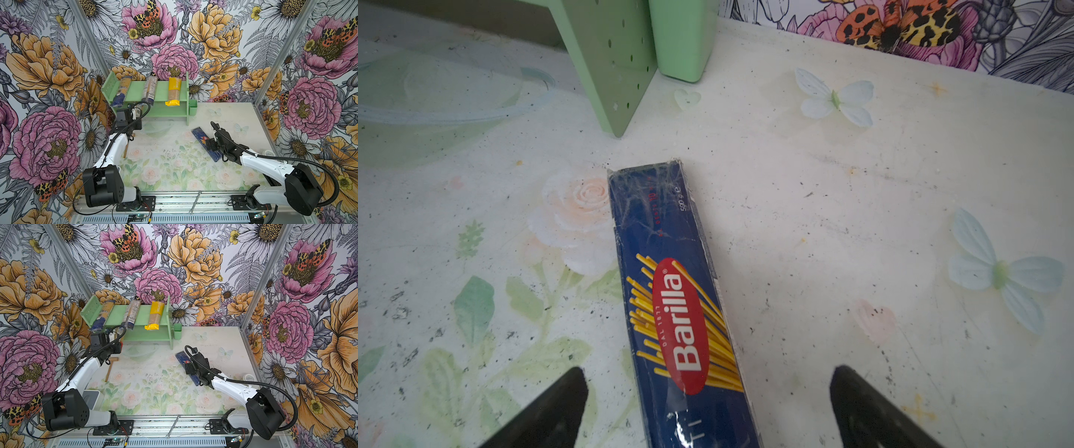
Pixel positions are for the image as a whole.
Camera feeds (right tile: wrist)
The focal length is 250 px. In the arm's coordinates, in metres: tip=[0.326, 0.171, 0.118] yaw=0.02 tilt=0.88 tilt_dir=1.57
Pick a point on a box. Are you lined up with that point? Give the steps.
Box: pixel (667, 240)
Going straight down, the gripper lands at: (703, 369)
Gap right in the image: about -0.026 m
Gap up in the image: about 0.083 m
Image right, in the arm's axes = (cos(yaw), sin(yaw)) = (cos(0.02), sin(0.02)) = (1.000, 0.020)
Image up, in the arm's axes = (-sin(yaw), cos(yaw)) = (-0.020, 1.000)
Move = gap right * image right + gap up * image up = -0.026 * (1.000, 0.020) + 0.083 * (-0.020, 1.000) = (-0.028, 0.082) m
Goal = tip + move = (0.326, 0.171) + (-0.028, 0.082) = (0.298, 0.253) m
Distance to move = sqrt((-0.028)^2 + 0.082^2) = 0.087 m
Lined up (within 0.02 m)? 0.087 >= 0.02, so no
